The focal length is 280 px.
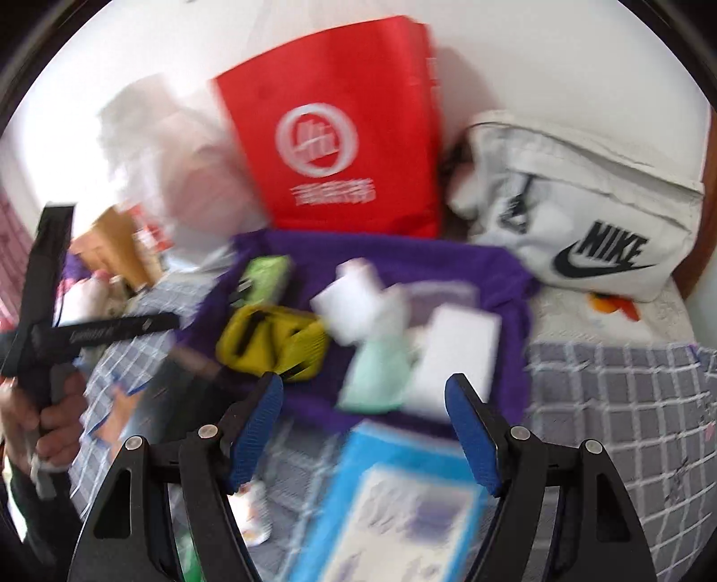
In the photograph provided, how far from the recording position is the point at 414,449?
0.142m

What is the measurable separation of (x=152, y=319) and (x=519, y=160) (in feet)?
1.156

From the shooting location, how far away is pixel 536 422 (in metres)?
0.180

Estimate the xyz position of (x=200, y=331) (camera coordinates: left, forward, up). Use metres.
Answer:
(0.188, 0.276, -0.030)

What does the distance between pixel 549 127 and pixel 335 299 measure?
26.2cm

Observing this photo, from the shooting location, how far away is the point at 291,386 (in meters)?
0.244

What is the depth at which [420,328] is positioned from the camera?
23.3 centimetres

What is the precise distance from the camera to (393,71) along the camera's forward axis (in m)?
0.173

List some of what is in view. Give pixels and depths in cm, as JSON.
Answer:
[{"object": "blue box", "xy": [403, 493], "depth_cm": 12.6}]

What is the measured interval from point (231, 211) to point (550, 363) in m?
0.424

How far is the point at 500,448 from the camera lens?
65 millimetres

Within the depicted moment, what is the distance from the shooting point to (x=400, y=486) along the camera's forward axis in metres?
0.129

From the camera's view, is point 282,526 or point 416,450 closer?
point 416,450

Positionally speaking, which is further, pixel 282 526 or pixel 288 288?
pixel 288 288

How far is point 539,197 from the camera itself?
21.3 centimetres

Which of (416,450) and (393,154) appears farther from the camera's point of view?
(393,154)

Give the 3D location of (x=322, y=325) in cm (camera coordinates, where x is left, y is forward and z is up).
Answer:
(3.9, 25.9, -2.0)

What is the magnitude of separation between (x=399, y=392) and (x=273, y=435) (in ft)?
0.392
